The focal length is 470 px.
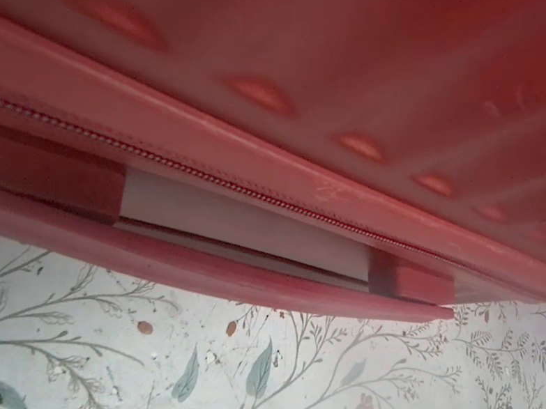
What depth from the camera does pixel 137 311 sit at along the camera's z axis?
0.234 meters

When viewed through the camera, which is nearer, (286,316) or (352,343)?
(286,316)

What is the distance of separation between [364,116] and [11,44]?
49 mm

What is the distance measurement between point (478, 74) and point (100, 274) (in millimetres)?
204

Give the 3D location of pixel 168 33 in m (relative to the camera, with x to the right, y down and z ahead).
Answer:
(-0.013, -0.021, 0.062)

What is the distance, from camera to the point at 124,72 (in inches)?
2.72

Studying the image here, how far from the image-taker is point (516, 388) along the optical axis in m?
0.405

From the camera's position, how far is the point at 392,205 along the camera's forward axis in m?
0.095

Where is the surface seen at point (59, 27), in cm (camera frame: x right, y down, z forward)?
(-2.7, -2.1, 6.3)

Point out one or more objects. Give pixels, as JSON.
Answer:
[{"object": "handle", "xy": [242, 217]}]

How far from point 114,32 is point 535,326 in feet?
1.628

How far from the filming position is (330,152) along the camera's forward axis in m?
0.082

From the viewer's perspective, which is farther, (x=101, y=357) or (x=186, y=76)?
(x=101, y=357)

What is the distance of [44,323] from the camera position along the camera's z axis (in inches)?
8.31

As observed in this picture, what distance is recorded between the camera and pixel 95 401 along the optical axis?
21.5 centimetres

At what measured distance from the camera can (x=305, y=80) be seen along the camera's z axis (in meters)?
0.066

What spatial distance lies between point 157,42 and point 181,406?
0.208 m

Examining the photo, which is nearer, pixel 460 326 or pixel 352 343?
pixel 352 343
